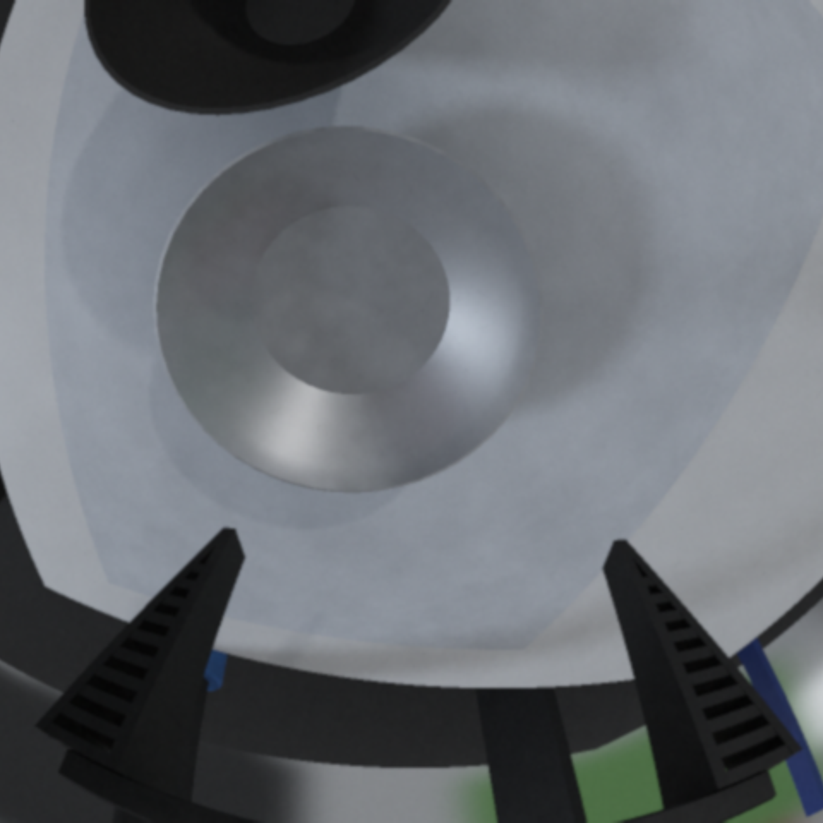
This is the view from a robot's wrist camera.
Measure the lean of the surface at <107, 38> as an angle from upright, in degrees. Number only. 13
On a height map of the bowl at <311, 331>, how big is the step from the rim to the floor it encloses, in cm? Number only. 3
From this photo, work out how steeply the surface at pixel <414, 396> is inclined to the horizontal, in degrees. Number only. 46
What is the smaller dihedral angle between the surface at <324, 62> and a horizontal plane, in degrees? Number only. 55
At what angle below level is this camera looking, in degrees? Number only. 57
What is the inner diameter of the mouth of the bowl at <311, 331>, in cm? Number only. 13
